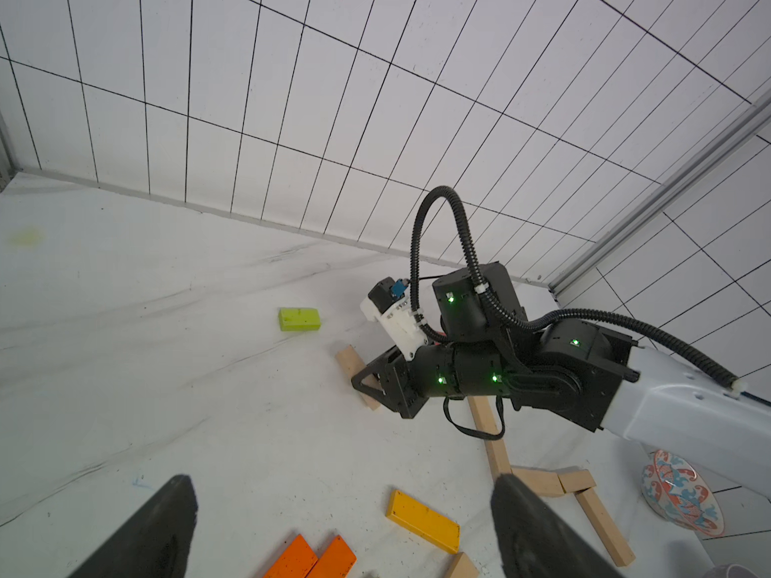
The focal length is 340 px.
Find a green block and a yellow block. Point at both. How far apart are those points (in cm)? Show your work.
Green block: pixel (298, 320), depth ≈ 49.8 cm
Yellow block: pixel (407, 513), depth ≈ 39.6 cm
Difference in the image plane ≈ 25.0 cm
Depth difference = 49.8 - 39.6 = 10.2 cm
Distance = √(difference in the image plane² + depth difference²) = √(25.0² + 10.2²) = 27.0 cm
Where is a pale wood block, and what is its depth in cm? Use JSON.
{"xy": [348, 355], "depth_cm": 51.1}
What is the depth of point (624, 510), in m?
0.534
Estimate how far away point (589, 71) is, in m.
0.523
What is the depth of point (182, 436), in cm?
36.8
